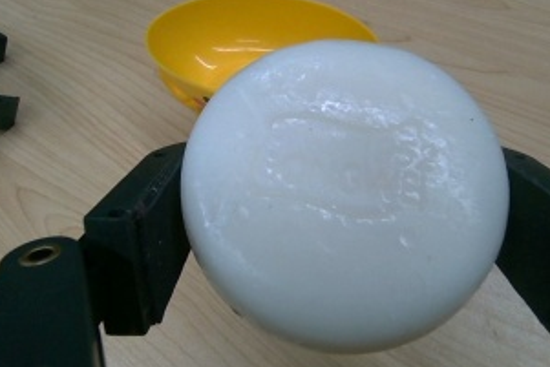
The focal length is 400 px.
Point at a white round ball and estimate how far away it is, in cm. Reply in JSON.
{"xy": [344, 196], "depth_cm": 7.1}
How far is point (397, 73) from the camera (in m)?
0.080
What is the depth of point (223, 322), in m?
0.178
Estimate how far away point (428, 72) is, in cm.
8.1
